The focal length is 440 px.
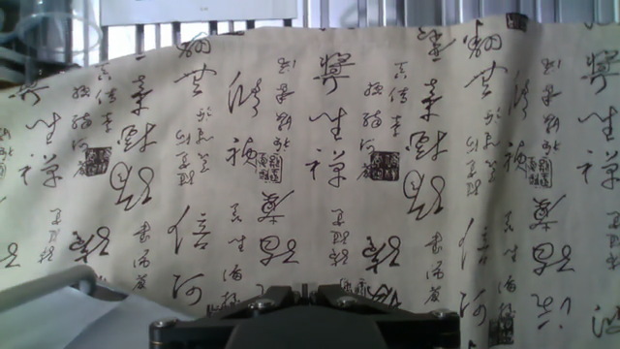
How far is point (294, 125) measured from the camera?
1.487ft

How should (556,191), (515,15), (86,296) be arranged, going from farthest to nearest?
(556,191), (515,15), (86,296)

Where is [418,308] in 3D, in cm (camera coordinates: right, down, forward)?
(10.7, 13.9, 44.2)

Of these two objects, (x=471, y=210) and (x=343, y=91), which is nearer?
(x=471, y=210)

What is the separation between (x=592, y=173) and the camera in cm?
44.0

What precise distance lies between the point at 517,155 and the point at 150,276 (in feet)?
1.284

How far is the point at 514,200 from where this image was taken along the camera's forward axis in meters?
0.436

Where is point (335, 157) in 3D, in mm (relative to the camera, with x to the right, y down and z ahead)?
(24, -13, 451)

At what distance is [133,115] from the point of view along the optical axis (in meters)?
0.460

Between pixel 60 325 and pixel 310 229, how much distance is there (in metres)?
0.228

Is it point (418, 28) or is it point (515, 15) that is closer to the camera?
point (515, 15)

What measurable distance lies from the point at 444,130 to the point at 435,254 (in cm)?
12.6

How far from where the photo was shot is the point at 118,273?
0.456m

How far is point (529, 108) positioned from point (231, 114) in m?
0.302

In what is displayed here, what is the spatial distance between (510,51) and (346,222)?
22.6 cm

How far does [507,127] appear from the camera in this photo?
42.0 cm

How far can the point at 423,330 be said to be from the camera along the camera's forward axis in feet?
0.385

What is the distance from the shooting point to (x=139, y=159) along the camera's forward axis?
45.6 centimetres

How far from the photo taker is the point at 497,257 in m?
0.432

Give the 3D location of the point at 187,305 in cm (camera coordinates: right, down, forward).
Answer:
(-12.9, 13.9, 45.1)

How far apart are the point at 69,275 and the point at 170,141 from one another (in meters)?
0.160

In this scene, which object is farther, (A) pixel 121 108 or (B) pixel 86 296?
(A) pixel 121 108

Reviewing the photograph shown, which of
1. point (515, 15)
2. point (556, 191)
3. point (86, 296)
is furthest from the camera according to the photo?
point (556, 191)
